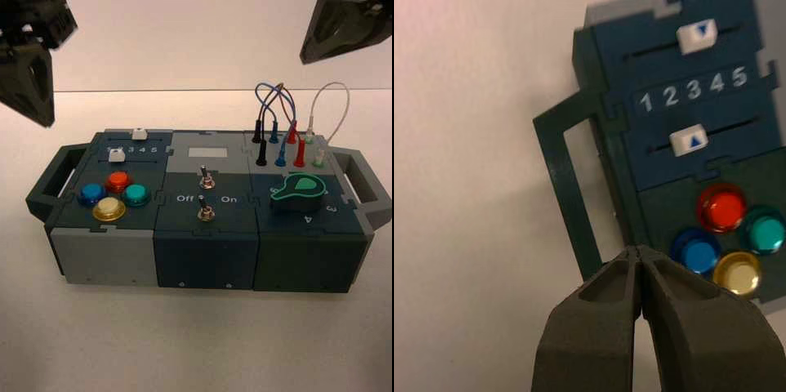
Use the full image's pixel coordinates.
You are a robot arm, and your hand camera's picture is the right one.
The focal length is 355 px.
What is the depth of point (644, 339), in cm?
33.2
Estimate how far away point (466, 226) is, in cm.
29.5
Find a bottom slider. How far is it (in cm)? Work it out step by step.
Position in the image: (689, 140)
Edges: (673, 146), (706, 134)
Size in pixels = √((706 − 673)² + (146 − 134)²) = 35 px
True size ≈ 2.0 cm
Depth = focal length × true size ÷ size in pixels = 355 × 2.0 ÷ 35 = 20.3 cm
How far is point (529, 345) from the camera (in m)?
0.317
